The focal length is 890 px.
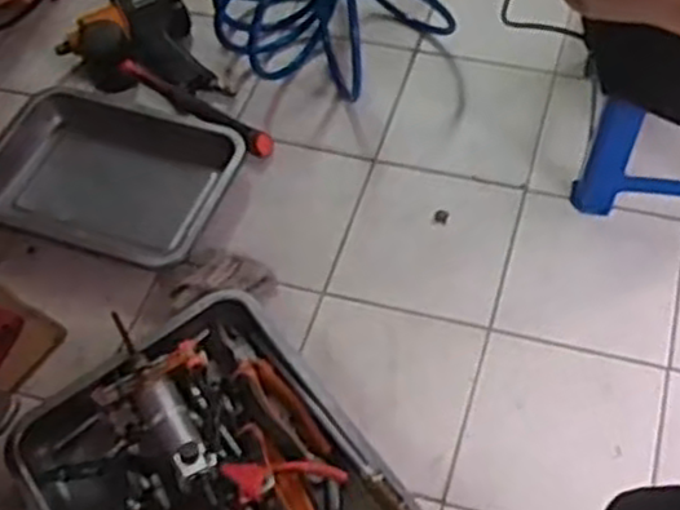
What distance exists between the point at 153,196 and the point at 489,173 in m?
0.432

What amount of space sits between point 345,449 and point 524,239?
0.340m

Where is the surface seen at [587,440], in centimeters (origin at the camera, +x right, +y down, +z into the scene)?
(26.2, 19.6, 93.1)

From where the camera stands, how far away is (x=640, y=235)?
105.6 centimetres

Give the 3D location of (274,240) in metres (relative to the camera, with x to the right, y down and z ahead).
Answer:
(-0.079, -0.019, 1.120)

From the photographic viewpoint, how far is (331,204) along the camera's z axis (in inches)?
45.23

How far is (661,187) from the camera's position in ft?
3.411

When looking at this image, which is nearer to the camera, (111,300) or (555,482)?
(555,482)

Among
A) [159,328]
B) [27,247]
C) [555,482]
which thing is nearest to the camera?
[555,482]

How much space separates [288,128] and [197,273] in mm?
247

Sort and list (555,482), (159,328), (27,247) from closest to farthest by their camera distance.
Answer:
(555,482), (159,328), (27,247)

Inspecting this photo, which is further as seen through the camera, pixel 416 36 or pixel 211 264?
pixel 416 36

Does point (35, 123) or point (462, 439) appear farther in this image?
point (35, 123)

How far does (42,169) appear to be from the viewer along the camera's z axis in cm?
120.1

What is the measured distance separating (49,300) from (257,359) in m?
0.287

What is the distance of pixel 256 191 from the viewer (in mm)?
1162

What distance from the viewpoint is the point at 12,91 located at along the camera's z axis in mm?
1320

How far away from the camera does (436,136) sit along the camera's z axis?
3.848ft

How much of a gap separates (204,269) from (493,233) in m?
0.350

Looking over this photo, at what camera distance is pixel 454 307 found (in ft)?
3.402

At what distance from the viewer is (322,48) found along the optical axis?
1274mm

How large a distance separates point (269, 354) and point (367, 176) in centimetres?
28.9

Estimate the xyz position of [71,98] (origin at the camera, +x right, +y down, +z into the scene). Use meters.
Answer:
(-0.359, -0.213, 1.235)
